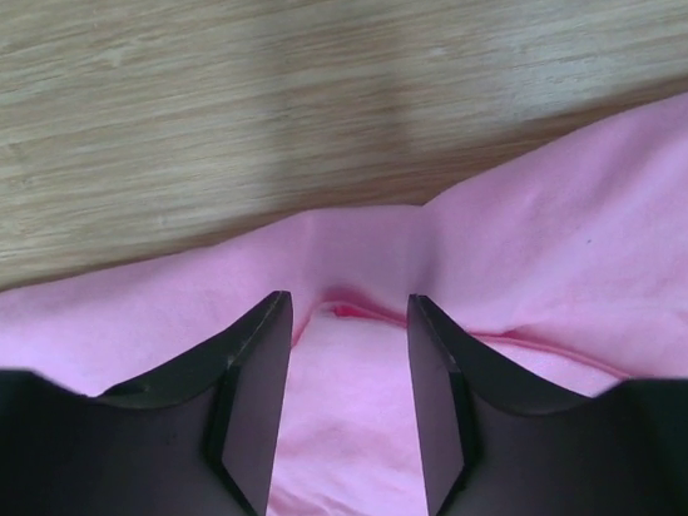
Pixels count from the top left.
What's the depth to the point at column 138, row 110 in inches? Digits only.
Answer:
6.4
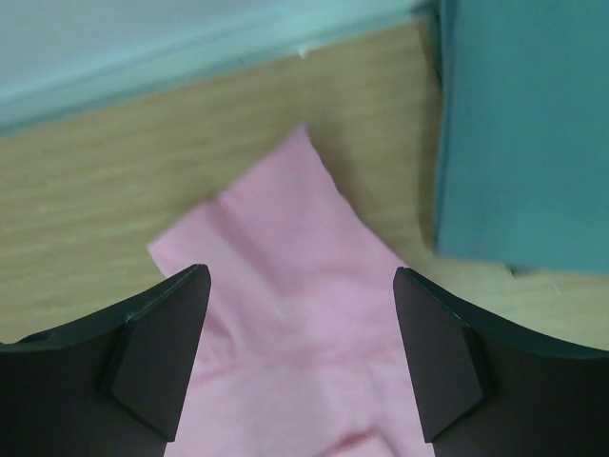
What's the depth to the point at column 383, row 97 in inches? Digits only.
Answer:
10.9
